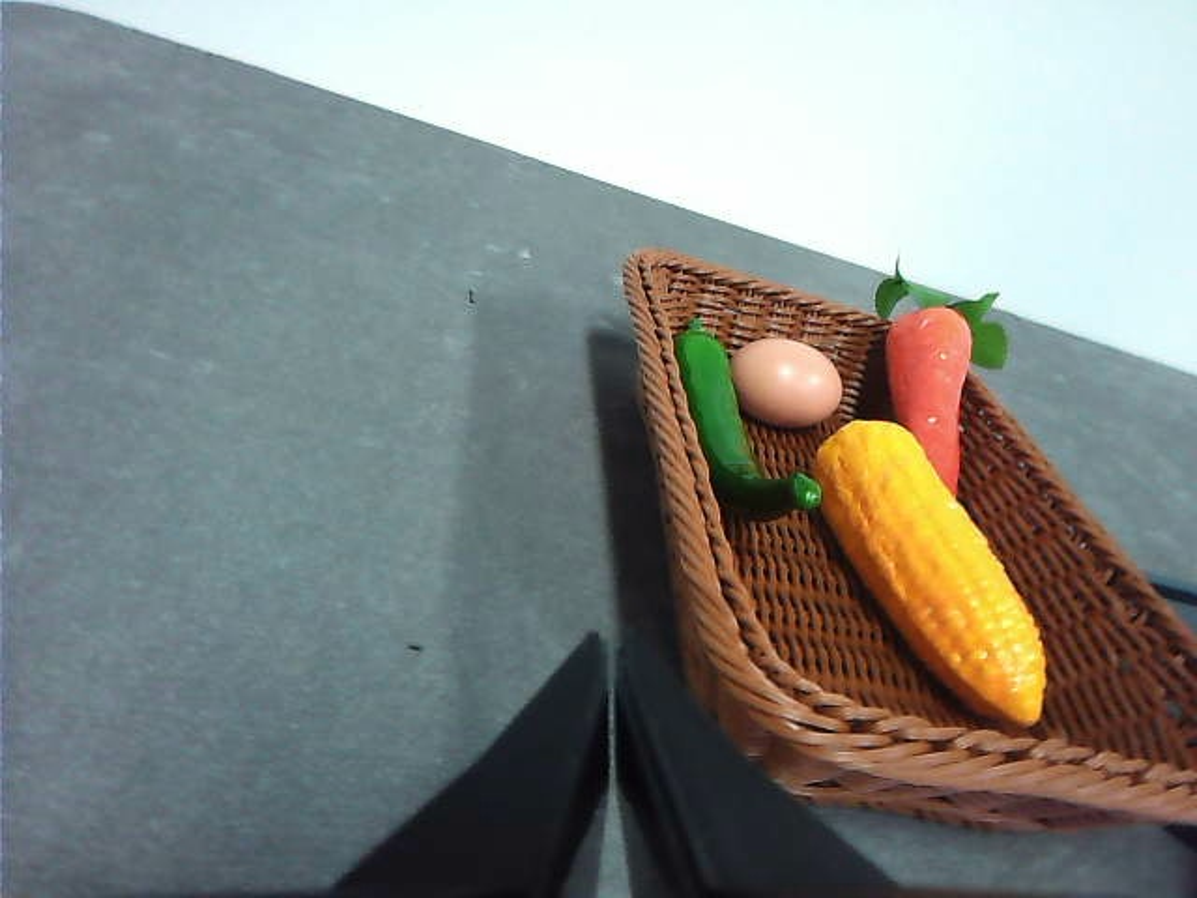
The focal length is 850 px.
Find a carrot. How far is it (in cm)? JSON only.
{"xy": [930, 384], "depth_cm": 41.8}
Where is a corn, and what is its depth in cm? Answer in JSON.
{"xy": [930, 564], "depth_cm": 31.5}
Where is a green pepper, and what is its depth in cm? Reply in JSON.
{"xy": [721, 421], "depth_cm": 37.0}
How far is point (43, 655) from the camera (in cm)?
22.4
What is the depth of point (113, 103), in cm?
51.1
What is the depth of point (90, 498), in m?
0.270
